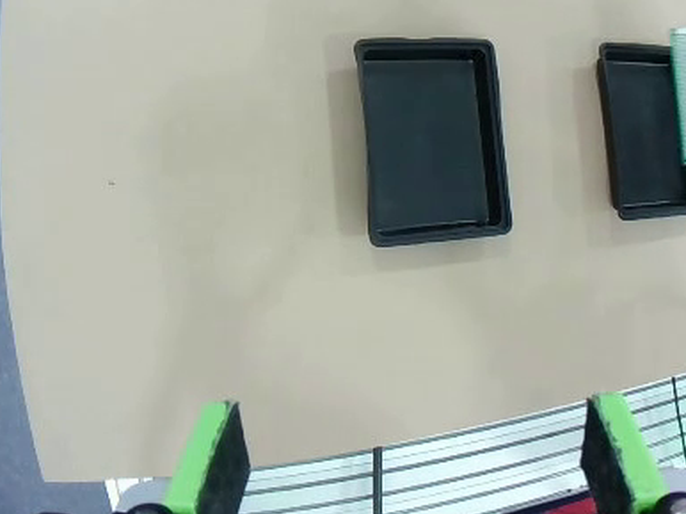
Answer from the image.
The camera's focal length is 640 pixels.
<question>Find the distance between the point at <139, 257> and the camera. In cm, please. Answer in JSON.</question>
<answer>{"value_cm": 56.3}</answer>
<question>Out of the point at <16, 278> and the point at <578, 413>, which one is the farther away? Answer in JSON.</question>
<answer>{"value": "point at <578, 413>"}</answer>
<question>camera to the point at <382, 175> distance pls
In cm, please. Answer in JSON.</question>
<answer>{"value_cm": 59.7}</answer>
<question>Give me the depth of the point at <660, 335>. In cm, please. Answer in JSON.</question>
<answer>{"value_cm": 65.8}</answer>
<question>camera to the point at <180, 217> distance pls
In cm, please. Answer in JSON.</question>
<answer>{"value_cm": 56.8}</answer>
<question>The point at <16, 278> from the point at <660, 335>, distance? In cm, please. Answer in JSON.</question>
<answer>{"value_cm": 67.4}</answer>
<question>How far is the point at <382, 175> to the point at <578, 413>? In cm, please. Answer in JSON.</question>
<answer>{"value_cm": 44.1}</answer>
<question>Need depth of the point at <48, 379> from the camera. In cm, please. Answer in JSON.</question>
<answer>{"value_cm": 55.3}</answer>
